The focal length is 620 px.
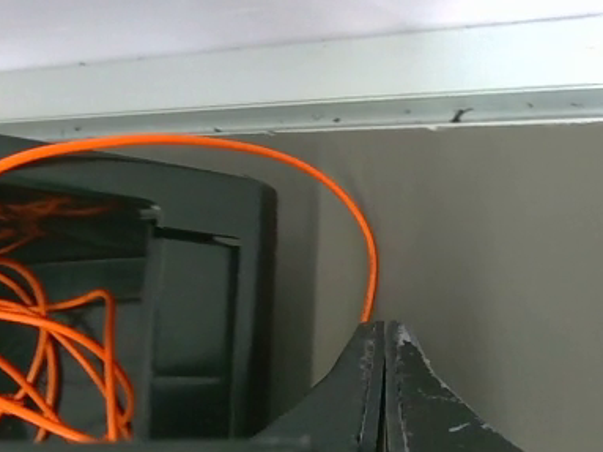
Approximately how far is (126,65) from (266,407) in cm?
14.0

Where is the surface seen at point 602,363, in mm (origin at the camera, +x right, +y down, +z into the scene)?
(67, 31, 129)

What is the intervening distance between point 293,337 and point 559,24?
0.357 feet

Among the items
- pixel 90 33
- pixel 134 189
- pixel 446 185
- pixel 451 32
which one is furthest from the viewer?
pixel 90 33

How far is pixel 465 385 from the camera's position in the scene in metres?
0.142

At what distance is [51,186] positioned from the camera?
0.414 feet

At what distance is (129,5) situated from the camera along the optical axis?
0.639ft

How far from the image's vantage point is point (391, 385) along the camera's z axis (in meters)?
0.101

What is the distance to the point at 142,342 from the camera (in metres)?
0.130

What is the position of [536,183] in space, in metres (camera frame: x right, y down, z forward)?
(0.057, -0.010, 0.144)

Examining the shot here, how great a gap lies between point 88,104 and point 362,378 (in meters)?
0.171

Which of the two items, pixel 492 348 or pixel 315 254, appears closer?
pixel 492 348

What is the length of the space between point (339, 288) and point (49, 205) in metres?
0.070

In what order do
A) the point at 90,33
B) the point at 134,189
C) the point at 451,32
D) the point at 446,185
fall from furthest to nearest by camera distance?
the point at 90,33, the point at 451,32, the point at 446,185, the point at 134,189

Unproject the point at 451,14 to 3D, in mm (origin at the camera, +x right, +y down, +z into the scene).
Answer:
(42, -59, 170)

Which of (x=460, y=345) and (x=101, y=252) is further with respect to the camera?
(x=101, y=252)

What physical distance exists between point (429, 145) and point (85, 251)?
0.338 ft

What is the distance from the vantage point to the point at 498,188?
148 mm

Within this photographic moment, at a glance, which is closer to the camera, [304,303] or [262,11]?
[304,303]

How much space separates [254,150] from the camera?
15.8 centimetres

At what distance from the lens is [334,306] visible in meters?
0.160

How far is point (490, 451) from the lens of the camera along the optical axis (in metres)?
0.032

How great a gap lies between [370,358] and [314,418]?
0.030m
